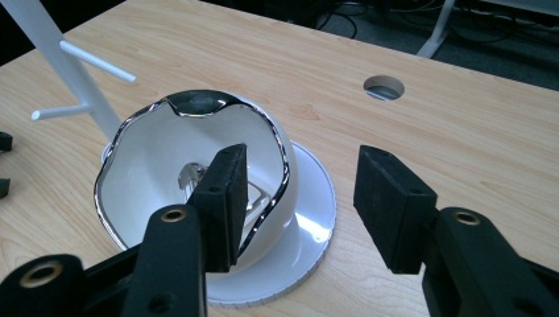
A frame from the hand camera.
range to the white bowl seen at x=165, y=164 - 24.3 cm
foreground pick, the spot at x=176, y=223 vs the spot at x=290, y=278 - The spot at x=176, y=223
the white stand seen at x=310, y=218 depth - 24.4 cm
dist the white bowl seen at x=165, y=164 to the white stand seen at x=310, y=218 - 13.1 cm
viewer distance to the spot at x=510, y=69 - 133.2 cm
closer one (the spot at x=104, y=180, the spot at x=351, y=237) - The spot at x=104, y=180
front-most of the spot at x=331, y=15, the spot at x=425, y=103 - The spot at x=425, y=103
